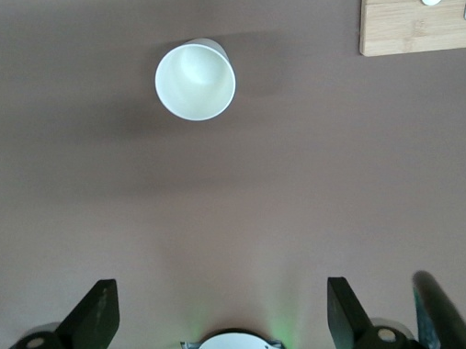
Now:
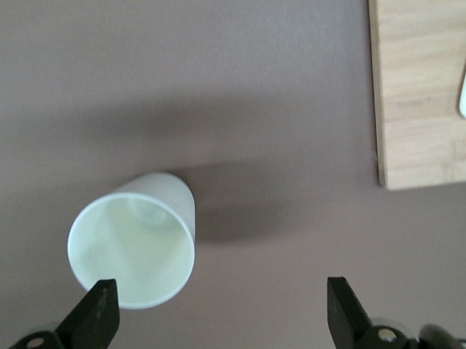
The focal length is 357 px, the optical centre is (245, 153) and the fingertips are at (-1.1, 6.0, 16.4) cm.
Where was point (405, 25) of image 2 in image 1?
out of view
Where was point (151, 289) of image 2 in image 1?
[202, 112]
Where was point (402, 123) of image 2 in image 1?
[379, 6]
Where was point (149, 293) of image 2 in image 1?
[201, 114]
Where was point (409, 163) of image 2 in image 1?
[381, 37]
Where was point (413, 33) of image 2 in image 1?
out of view
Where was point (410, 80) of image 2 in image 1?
out of view
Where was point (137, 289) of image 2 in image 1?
[193, 111]
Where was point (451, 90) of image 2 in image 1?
out of view
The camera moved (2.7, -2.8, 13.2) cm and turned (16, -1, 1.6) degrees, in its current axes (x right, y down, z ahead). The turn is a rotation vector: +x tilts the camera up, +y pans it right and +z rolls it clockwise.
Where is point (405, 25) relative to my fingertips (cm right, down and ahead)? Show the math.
Match in image 1: out of view, so can't triangulate
Depth ≈ 24.9 cm
Right of the camera ≈ 11.3 cm
Down from the camera ≈ -9.1 cm
From the fingertips = (right, down, depth) - fingertips = (11.3, -9.1, 24.9) - (-1.1, 6.0, 16.4) = (12.4, -15.1, 8.5) cm
Would the fingertips close on that exact spot? no
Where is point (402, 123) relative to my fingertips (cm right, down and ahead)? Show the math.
Match in image 1: (379, 6)
Lens distortion: small
Without the rotation = (379, 6) rotated by (-16, 1, -1.6) degrees = (374, 109)
Shift in x = 374 - 402 = -28 px
Pixels from centre = 374 - 245 = 129 px
Depth = (focal length * move right - pixels from centre * move ahead) / shift = (357 * 2.7 - 129 * 13.2) / (-28) = (963.9 - 1702.8) / (-28) = -738.9 / (-28) = 26.4 cm
Right of the camera = (x - centre x) * depth / focal length = (402 - 245) * 26.4 / 357 = 11.6 cm
Down from the camera = (y - centre y) * depth / focal length = (123 - 153) * 26.4 / 357 = -2.2 cm
From the fingertips = (right, down, depth) - fingertips = (11.6, -2.2, 26.4) - (-1.1, 6.0, 16.4) = (12.7, -8.2, 10.0) cm
Would the fingertips close on that exact spot? no
